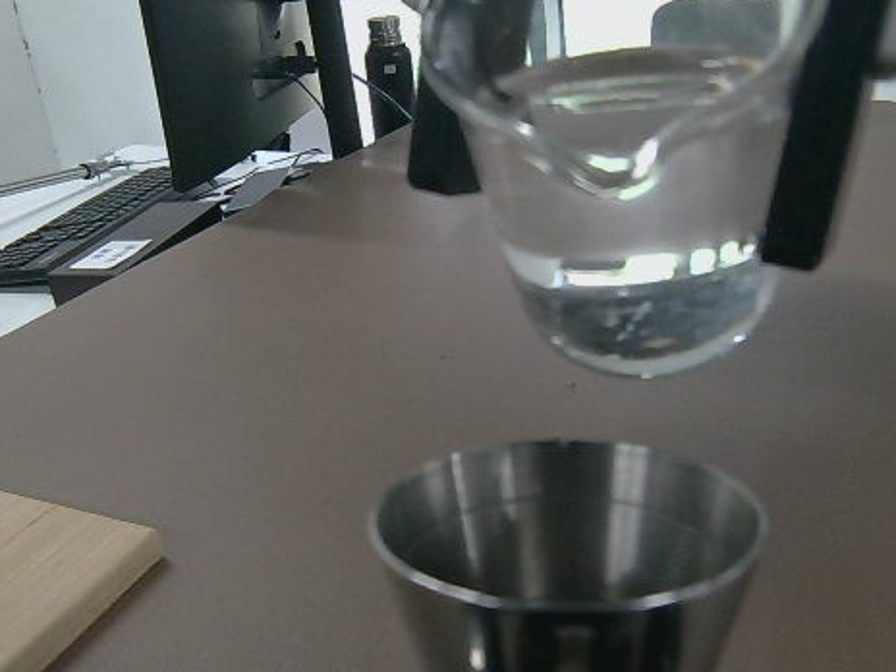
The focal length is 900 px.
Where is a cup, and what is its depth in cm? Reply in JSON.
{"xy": [616, 31], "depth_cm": 11.7}
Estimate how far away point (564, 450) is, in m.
0.22
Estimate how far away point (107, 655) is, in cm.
37.9
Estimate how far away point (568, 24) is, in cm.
12.0
